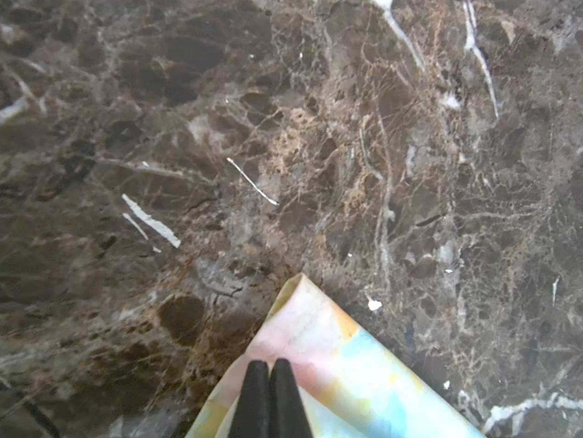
the spot at pixel <513, 176> distance to camera (mm) = 198
the spot at pixel <392, 220> camera depth (mm) = 157
distance between the spot at pixel <392, 220> and the spot at pixel <83, 24> (mm) = 151
line length the spot at pixel <194, 319> to the spot at pixel <146, 233> (mm) = 34
distance camera to the spot at pixel <146, 233> (mm) = 109
distance the spot at pixel <215, 65> to the spot at pixel <513, 176> (mm) = 185
depth to the spot at pixel <83, 24> (mm) = 104
